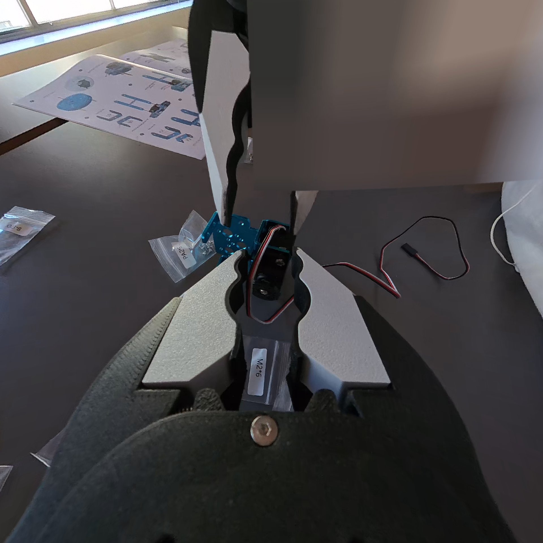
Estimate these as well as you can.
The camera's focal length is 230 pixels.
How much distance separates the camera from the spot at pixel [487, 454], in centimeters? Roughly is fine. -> ~14 centimeters
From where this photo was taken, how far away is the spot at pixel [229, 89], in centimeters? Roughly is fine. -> ~13 centimeters
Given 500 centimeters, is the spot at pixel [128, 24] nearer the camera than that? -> Yes
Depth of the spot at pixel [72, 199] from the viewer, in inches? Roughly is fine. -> ~9 inches
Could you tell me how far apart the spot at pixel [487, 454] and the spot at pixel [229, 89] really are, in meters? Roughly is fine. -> ~0.27 meters
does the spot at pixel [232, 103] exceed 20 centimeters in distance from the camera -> No
